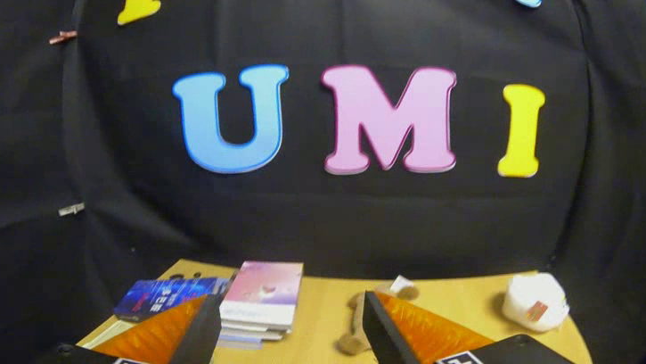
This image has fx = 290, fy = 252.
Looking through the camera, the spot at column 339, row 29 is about 670 millimeters away.
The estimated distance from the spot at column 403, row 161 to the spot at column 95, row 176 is 1006 millimeters.
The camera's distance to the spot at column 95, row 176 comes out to 803 millimeters.
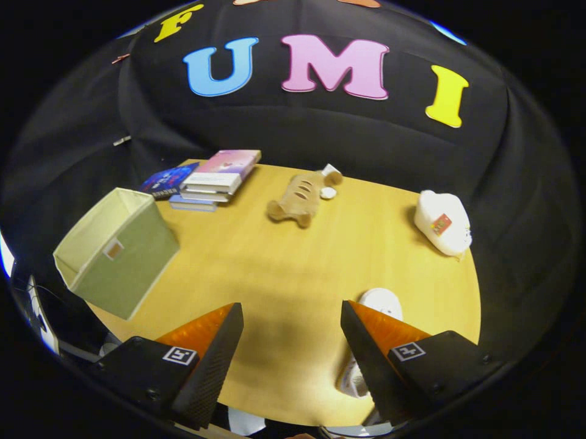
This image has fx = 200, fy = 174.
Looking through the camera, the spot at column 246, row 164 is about 561 millimeters away.
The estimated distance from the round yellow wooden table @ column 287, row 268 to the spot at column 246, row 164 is 367 millimeters.
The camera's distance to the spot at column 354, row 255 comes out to 408 millimeters.
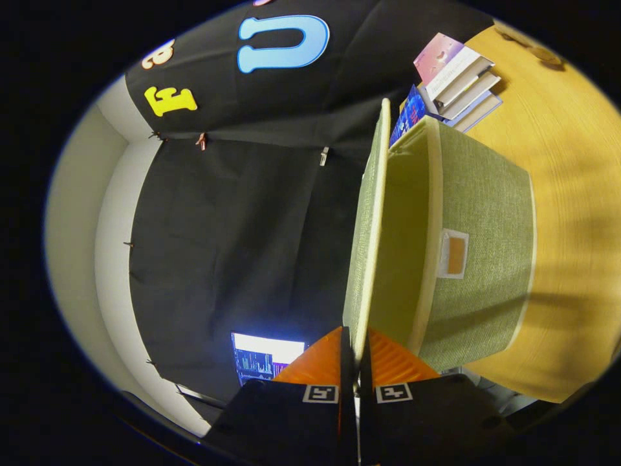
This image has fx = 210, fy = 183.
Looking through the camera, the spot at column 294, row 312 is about 910 millimeters away.
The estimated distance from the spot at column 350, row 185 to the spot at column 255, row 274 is 641 millimeters.
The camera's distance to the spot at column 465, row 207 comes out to 138 millimeters.
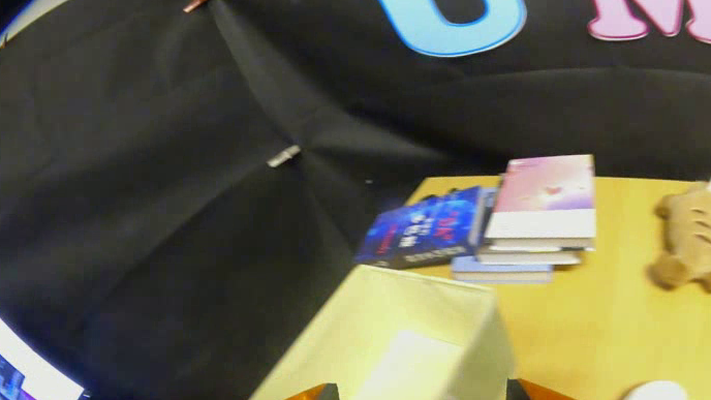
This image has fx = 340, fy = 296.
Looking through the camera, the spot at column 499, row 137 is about 729 millimeters away.
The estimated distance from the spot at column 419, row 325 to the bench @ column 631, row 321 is 295 millimeters.
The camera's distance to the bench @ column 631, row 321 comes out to 294 millimeters.
